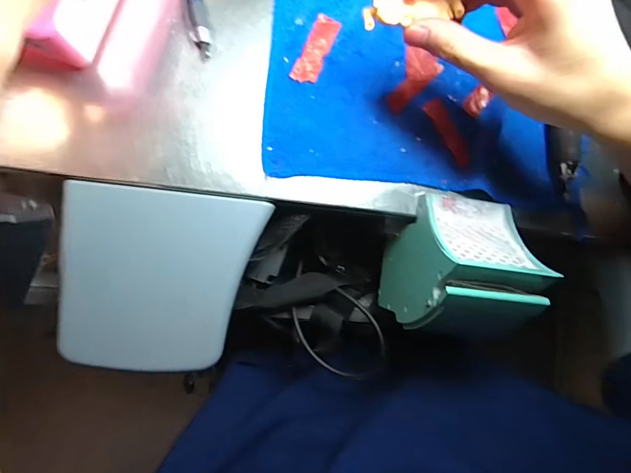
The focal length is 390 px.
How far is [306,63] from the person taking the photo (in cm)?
30.8

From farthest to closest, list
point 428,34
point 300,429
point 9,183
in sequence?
point 9,183, point 300,429, point 428,34

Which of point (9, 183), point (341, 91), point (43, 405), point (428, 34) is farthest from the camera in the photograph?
point (43, 405)

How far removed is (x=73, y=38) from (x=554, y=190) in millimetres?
404

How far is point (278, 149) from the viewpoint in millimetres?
304

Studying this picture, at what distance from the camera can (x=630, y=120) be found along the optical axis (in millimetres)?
224

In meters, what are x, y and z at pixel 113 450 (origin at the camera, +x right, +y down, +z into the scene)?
(-0.500, 0.528, 0.959)

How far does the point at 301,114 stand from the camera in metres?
0.307

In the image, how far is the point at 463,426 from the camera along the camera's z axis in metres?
0.271

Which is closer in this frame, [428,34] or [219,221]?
[428,34]

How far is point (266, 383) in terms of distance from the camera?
1.437ft

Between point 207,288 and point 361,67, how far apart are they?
217mm

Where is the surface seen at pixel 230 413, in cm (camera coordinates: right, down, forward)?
(-8.8, 18.5, 40.4)

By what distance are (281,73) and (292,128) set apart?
4.3cm

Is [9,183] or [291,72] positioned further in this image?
[9,183]

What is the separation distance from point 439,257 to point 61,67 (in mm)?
298

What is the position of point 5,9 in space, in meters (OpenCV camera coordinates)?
(-0.131, -0.096, 0.164)

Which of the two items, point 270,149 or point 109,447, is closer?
point 270,149

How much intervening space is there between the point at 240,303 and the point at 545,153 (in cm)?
30.8

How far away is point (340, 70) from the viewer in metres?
0.313

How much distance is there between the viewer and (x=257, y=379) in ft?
1.460

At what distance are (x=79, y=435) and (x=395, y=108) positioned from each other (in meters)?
1.054

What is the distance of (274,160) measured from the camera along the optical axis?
303 mm
